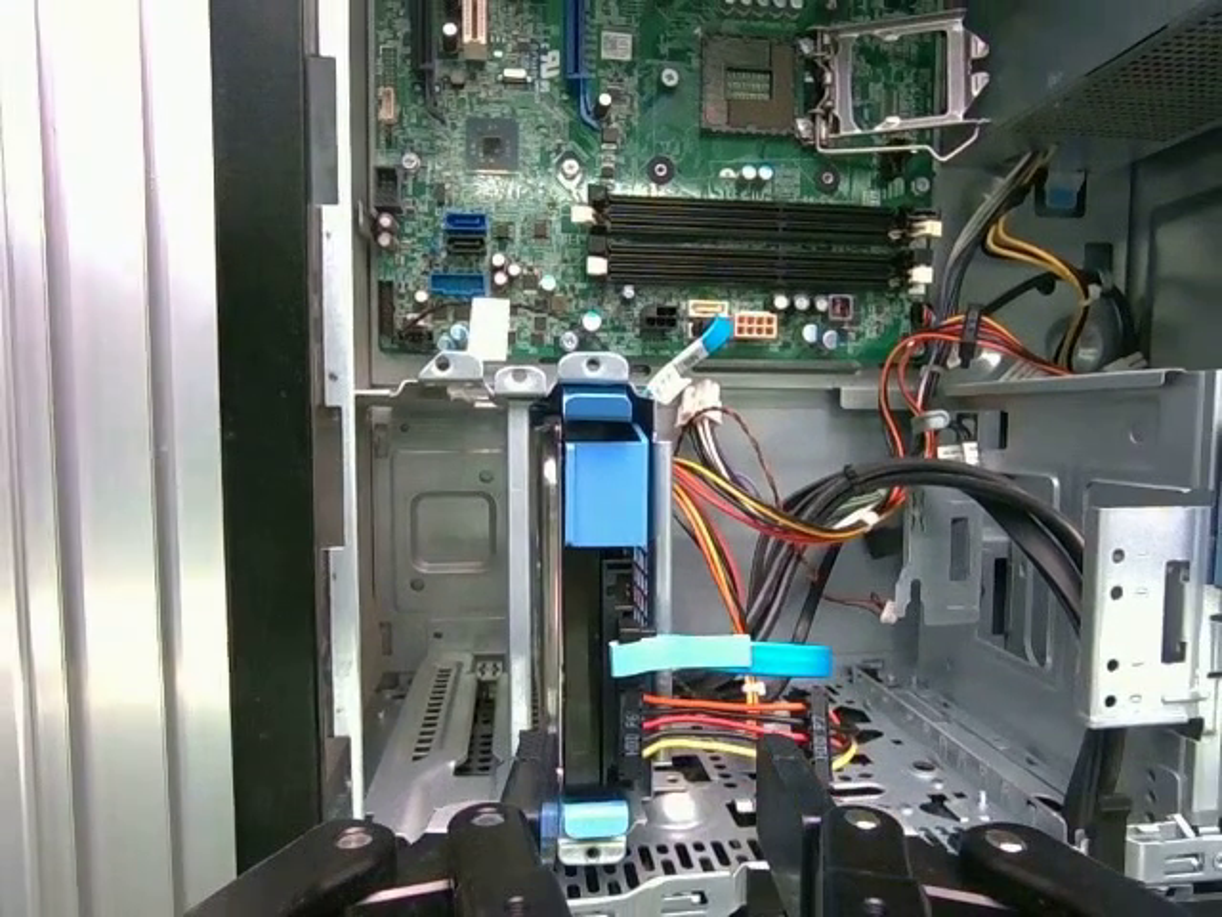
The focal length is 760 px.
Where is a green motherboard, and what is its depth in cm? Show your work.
Position in the image: (499, 128)
Opposite edges: (373, 182), (930, 182)
Span in the image = 930 - 373 = 557 px
Actual span: about 24.4 cm
Depth = focal length * actual span / span in the image = 760 * 24.4 / 557 = 33.3 cm
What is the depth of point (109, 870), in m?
0.335
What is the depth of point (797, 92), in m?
0.330
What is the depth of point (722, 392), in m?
0.347
